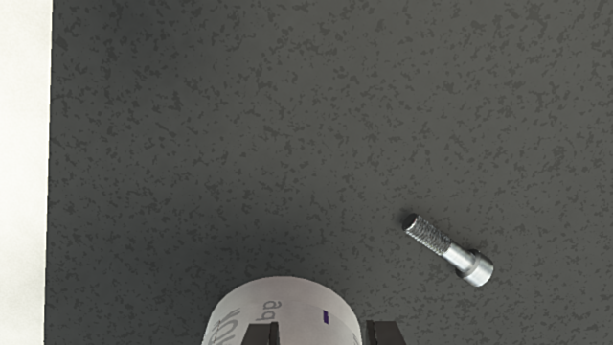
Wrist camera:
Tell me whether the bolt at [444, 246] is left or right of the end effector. right
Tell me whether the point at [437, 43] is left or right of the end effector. right
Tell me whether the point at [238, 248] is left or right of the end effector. left
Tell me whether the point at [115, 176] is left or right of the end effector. left
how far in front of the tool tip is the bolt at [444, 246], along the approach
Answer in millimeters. approximately 55 mm
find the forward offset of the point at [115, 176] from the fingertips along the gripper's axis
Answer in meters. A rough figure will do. approximately 0.07 m
